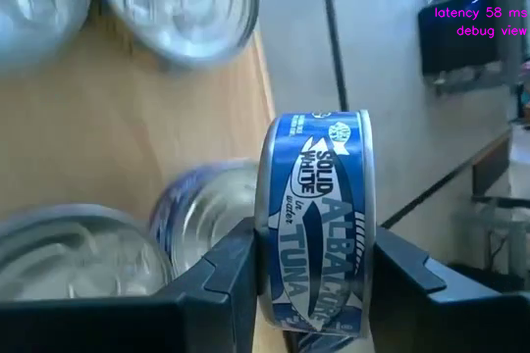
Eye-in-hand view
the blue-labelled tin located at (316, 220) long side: 6.5 cm
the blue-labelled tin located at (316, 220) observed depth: 8.4 cm
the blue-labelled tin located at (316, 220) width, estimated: 3.2 cm
